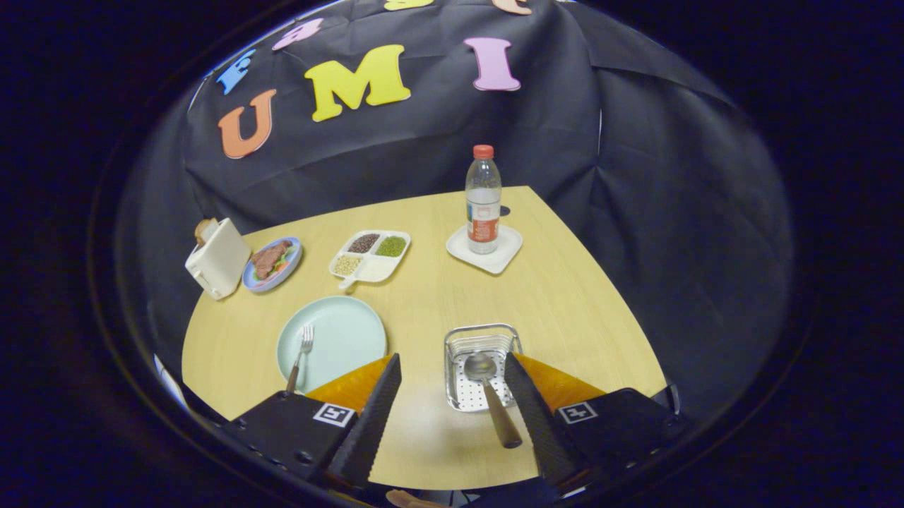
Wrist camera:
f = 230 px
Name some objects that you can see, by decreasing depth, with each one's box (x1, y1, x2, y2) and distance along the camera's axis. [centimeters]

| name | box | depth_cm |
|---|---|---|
| white square plate | [446, 224, 523, 274] | 46.3 |
| white divided tray | [329, 230, 411, 283] | 42.3 |
| plastic water bottle | [465, 145, 501, 254] | 34.4 |
| blue plate | [276, 296, 387, 393] | 30.5 |
| fork | [286, 325, 314, 393] | 30.1 |
| metal spoon | [464, 353, 522, 448] | 24.9 |
| metal basket | [444, 323, 523, 412] | 24.3 |

